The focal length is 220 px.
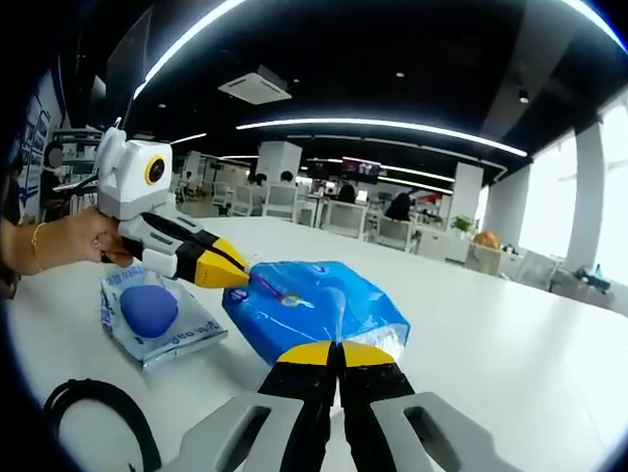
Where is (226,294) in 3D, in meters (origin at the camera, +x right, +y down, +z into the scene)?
(-0.078, 0.051, 0.179)

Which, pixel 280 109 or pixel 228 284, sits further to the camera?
pixel 280 109

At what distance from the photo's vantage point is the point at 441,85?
6.936 feet

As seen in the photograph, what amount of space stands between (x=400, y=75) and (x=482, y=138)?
6.651 ft

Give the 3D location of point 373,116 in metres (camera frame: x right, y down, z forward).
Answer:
(1.055, -2.233, 3.584)

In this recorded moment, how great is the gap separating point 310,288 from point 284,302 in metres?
0.02

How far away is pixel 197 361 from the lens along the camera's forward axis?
17.0 centimetres

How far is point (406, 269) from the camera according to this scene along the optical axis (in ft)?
2.10

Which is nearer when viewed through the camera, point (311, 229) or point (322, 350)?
point (322, 350)

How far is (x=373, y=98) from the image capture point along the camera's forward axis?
3.01m

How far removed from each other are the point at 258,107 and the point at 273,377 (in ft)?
15.69

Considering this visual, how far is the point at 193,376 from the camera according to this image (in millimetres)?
149

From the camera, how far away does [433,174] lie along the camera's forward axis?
14.920 feet

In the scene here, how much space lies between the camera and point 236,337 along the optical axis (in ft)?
0.74

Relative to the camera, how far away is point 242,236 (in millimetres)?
710

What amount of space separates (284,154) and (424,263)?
482.4cm

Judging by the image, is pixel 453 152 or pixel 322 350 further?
pixel 453 152

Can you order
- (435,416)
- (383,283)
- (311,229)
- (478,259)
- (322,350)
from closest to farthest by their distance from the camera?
(435,416) < (322,350) < (383,283) < (311,229) < (478,259)

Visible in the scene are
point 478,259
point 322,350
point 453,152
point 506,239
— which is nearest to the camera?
point 322,350

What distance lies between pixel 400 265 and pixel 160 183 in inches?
26.48

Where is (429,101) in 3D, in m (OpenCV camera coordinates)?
(1.711, -2.107, 2.593)

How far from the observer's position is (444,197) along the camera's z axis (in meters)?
4.43

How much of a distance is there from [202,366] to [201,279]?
0.09 metres
